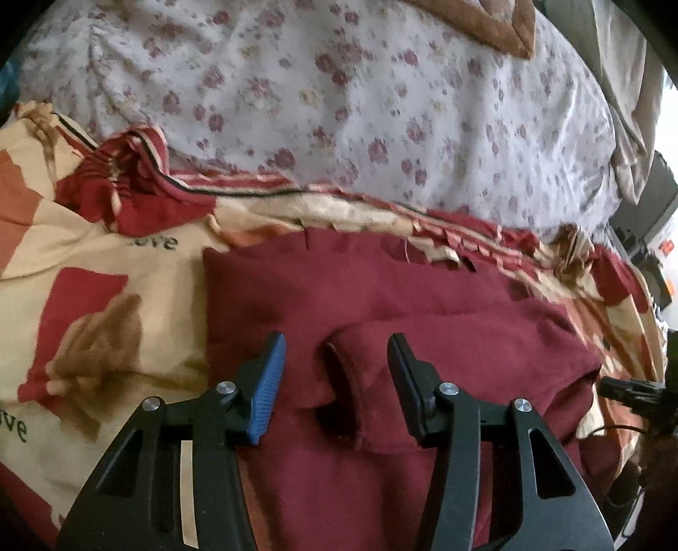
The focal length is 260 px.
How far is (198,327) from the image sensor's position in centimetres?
15.9

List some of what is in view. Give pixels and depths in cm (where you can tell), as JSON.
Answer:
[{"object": "quilt", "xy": [85, 271]}, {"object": "garment", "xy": [382, 305], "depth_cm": 20.8}]

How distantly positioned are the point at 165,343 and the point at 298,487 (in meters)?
0.119

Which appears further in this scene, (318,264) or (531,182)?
(531,182)

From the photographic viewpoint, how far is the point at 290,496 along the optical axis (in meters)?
0.097

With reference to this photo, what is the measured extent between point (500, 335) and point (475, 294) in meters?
0.061

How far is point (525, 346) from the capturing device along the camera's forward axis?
202 millimetres

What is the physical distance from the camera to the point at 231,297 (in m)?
0.157

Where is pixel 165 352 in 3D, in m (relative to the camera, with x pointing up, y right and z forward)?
(-0.048, -0.109, 0.136)

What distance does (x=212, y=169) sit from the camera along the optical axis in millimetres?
256

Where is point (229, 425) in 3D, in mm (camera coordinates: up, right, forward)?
(-42, -30, 62)

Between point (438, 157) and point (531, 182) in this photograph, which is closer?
point (438, 157)

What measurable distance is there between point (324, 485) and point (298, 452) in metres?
0.025

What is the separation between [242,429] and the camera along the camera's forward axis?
0.198 ft

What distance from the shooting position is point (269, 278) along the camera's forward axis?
0.551 feet

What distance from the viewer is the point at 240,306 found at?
0.152 meters

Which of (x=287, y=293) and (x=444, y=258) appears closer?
(x=287, y=293)

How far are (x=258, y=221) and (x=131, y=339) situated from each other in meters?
0.163
